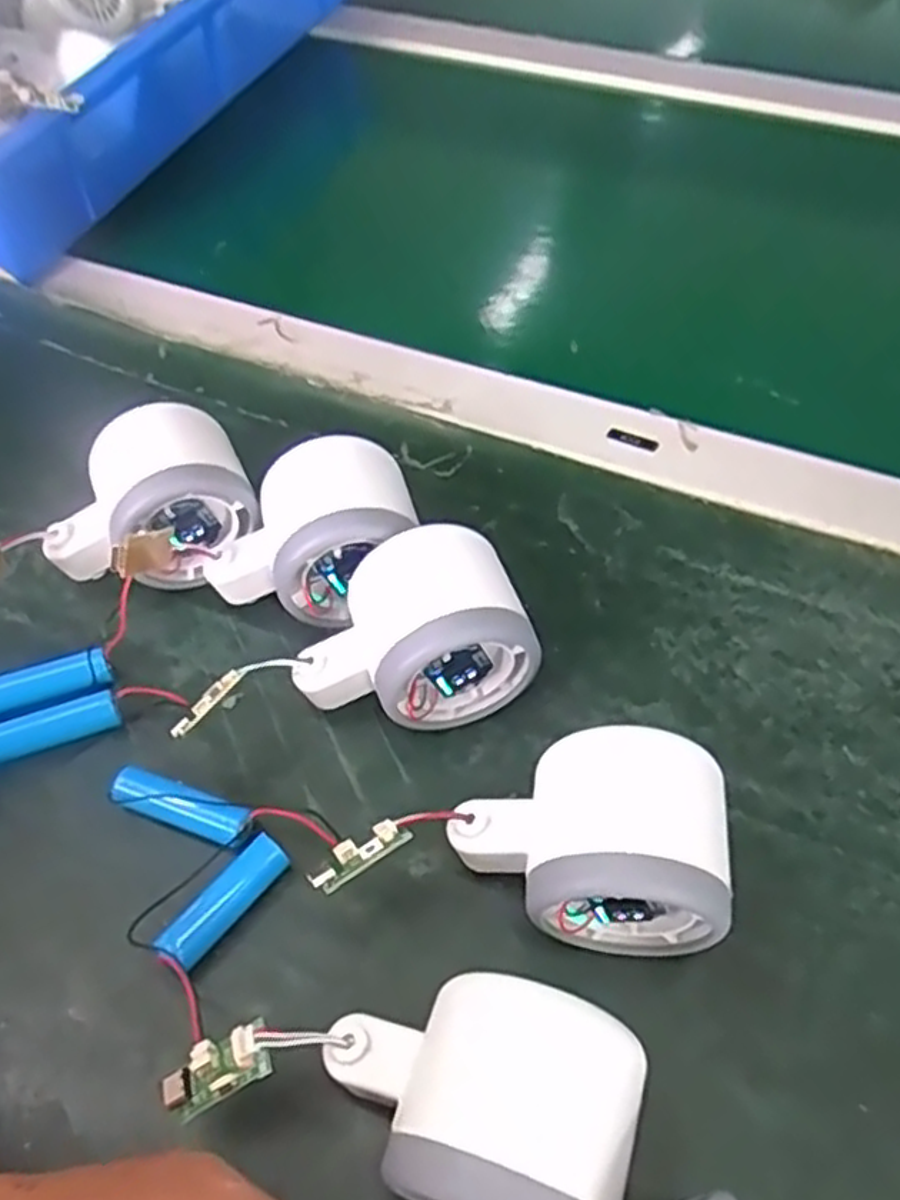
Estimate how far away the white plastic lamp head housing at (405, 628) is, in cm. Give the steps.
Edges: (294, 664), (540, 664)
Real size ≈ 8.9 cm
Size in the image = 540 − 294 = 246 px
Focal length ≈ 890 px
Distance = focal length × real size ÷ size in the image = 890 × 8.9 ÷ 246 = 32.2 cm
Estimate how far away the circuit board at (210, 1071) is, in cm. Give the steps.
Edges: (165, 1108), (268, 1050)
Real size ≈ 3.2 cm
Size in the image = √((268 − 165)² + (1108 − 1050)²) = 118 px
Distance = focal length × real size ÷ size in the image = 890 × 3.2 ÷ 118 = 24.1 cm
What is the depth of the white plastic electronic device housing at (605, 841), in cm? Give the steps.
Edges: (445, 834), (728, 834)
Real size ≈ 8.9 cm
Size in the image = 728 − 445 = 283 px
Distance = focal length × real size ÷ size in the image = 890 × 8.9 ÷ 283 = 28.0 cm
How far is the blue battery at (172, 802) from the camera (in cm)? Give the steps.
Edges: (113, 780), (247, 832)
Real size ≈ 5.0 cm
Size in the image = √((247 − 113)² + (832 − 780)²) = 144 px
Distance = focal length × real size ÷ size in the image = 890 × 5.0 ÷ 144 = 30.9 cm
